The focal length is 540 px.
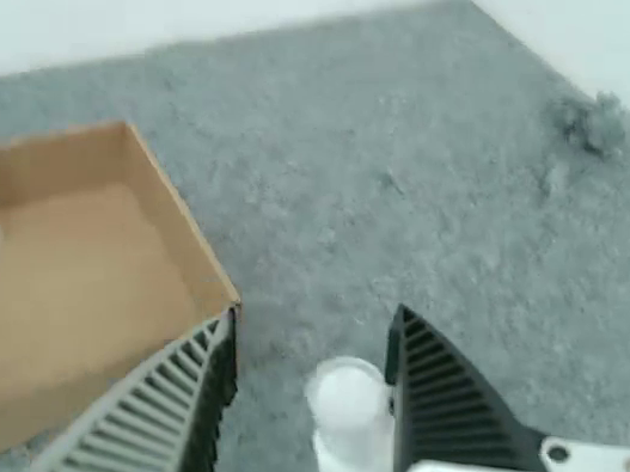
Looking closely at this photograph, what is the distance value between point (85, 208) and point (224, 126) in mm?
160

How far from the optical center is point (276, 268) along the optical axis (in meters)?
0.42

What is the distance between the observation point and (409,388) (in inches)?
4.01

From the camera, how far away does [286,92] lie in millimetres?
561

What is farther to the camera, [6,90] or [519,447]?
[6,90]

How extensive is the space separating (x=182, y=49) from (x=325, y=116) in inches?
6.53

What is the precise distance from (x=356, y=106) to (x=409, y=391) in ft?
1.63

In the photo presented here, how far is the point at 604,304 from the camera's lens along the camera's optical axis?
47.4 cm

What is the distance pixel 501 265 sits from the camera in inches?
18.75

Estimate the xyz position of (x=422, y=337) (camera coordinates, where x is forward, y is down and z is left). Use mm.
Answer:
(119, 22, -23)

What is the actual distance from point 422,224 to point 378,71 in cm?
21.3

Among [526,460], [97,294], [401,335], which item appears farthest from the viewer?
[97,294]

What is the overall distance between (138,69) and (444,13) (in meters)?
0.39

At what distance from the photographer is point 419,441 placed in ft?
0.29

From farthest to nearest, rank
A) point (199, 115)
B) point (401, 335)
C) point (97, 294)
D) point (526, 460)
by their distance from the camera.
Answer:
point (199, 115)
point (97, 294)
point (401, 335)
point (526, 460)

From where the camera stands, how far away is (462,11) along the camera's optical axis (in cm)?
70.8

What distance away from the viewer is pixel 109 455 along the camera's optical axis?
8.4 centimetres

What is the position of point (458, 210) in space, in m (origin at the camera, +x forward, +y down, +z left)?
(0.508, -0.023, -0.132)

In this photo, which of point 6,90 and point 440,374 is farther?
point 6,90

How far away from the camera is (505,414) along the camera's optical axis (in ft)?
0.32

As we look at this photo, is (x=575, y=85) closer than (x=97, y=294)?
No

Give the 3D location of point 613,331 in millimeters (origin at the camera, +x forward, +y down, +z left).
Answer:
(456, 78, -243)

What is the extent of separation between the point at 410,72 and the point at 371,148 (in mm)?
139
